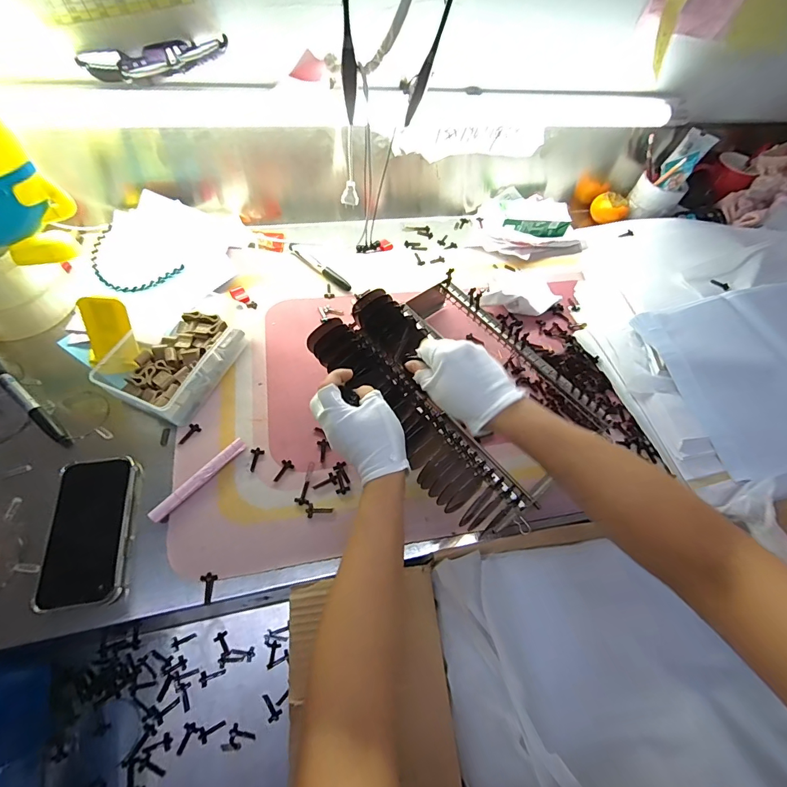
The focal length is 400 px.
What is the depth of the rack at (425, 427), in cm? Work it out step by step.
Opposite edges: (351, 310), (528, 527)
Actual size ≈ 32.1 cm
Size in the image = √((528 - 351)² + (527 - 310)²) = 280 px
Distance from the camera = focal length · actual size / size in the image = 400 · 32.1 / 280 = 45.9 cm
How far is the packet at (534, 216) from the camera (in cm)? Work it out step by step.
Opposite edges: (477, 220), (571, 220)
Actual size ≈ 17.9 cm
Size in the image = 571 - 477 = 94 px
Distance from the camera = focal length · actual size / size in the image = 400 · 17.9 / 94 = 76.2 cm
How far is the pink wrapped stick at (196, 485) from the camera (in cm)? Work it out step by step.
Opposite edges: (151, 521), (243, 442)
Actual size ≈ 14.0 cm
Size in the image = √((243 - 151)² + (521 - 442)²) = 121 px
Distance from the camera = focal length · actual size / size in the image = 400 · 14.0 / 121 = 46.3 cm
